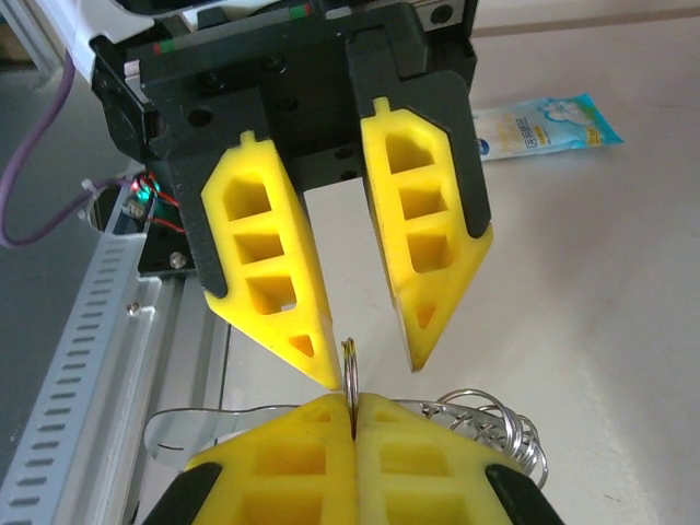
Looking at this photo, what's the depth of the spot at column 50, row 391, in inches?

approx. 11.8 inches

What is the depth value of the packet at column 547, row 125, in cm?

approx. 41.7 centimetres

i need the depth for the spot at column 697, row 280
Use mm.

approx. 318 millimetres

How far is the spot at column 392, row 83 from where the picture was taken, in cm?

approx. 10.3 centimetres

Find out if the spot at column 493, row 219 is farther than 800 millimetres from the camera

no

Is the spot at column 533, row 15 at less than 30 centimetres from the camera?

no

